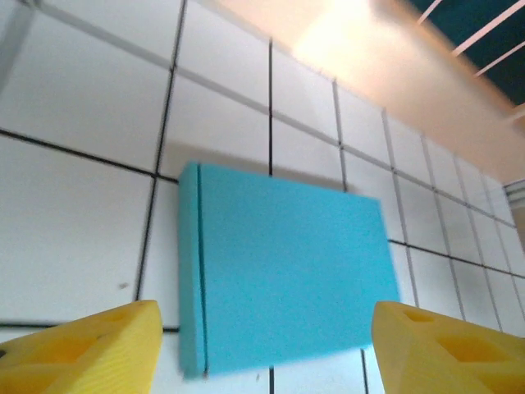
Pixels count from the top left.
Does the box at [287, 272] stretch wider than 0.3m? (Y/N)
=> N
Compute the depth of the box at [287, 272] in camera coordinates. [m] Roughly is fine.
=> 0.23m
